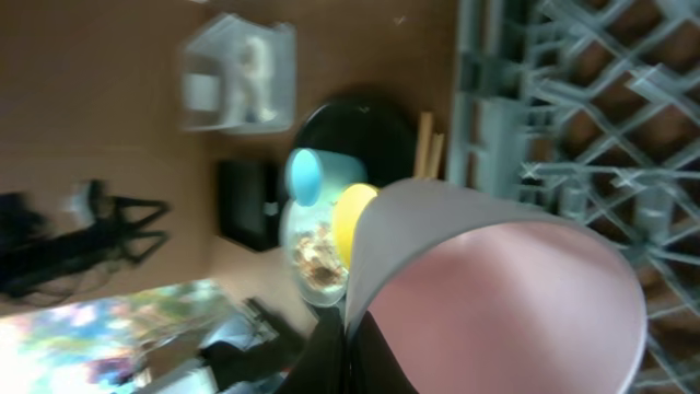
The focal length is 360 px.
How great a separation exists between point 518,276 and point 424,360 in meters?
0.051

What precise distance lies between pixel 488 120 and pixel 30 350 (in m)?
3.067

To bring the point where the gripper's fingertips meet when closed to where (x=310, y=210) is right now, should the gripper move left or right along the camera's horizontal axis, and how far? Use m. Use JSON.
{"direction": "left", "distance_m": 0.062}

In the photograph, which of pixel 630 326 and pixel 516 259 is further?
pixel 516 259

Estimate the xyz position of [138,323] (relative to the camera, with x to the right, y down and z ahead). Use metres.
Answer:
(-1.535, 0.937, 2.592)

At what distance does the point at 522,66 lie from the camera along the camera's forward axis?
0.301m

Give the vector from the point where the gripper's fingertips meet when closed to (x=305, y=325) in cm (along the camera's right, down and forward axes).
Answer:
(-7.6, 20.4, 55.9)

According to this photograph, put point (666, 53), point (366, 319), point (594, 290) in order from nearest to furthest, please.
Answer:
point (366, 319), point (594, 290), point (666, 53)

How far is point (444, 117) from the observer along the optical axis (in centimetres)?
39.6

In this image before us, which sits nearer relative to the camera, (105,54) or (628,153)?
(628,153)

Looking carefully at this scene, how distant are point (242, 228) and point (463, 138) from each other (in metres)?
0.583

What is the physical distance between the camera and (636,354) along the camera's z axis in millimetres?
100

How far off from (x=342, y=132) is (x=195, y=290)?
106.57 inches

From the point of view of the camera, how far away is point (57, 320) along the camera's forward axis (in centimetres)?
229.8

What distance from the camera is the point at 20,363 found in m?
2.216

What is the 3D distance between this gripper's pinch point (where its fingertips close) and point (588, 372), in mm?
80

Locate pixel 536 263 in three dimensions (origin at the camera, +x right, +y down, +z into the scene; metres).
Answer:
(0.072, 0.026, 0.135)

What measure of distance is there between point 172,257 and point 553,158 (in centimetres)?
103.8

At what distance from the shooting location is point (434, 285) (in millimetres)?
164

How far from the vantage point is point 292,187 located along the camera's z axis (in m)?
0.488

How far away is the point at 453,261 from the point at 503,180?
16.3cm

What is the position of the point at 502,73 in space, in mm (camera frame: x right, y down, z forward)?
(126, -99, 286)

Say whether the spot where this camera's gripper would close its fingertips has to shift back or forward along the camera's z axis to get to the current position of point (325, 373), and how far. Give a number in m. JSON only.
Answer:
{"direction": "back", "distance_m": 0.034}

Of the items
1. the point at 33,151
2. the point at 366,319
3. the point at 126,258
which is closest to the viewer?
the point at 366,319

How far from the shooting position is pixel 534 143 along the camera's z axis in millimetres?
307

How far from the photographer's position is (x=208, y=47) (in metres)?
0.782

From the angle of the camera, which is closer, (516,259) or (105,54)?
(516,259)
